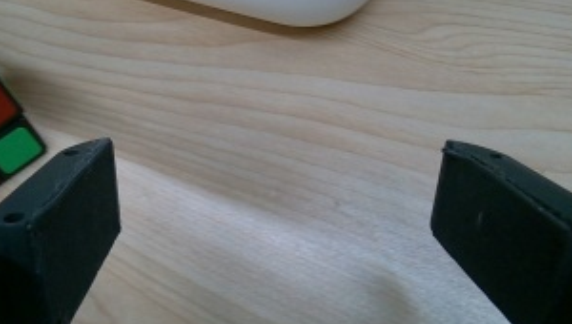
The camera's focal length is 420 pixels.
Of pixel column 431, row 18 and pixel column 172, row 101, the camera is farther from pixel column 431, row 18.
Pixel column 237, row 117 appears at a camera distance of 15 cm.
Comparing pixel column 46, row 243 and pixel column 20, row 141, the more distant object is pixel column 20, row 141.
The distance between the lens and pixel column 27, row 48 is 18 cm.
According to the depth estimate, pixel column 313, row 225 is 13 cm from the camera.
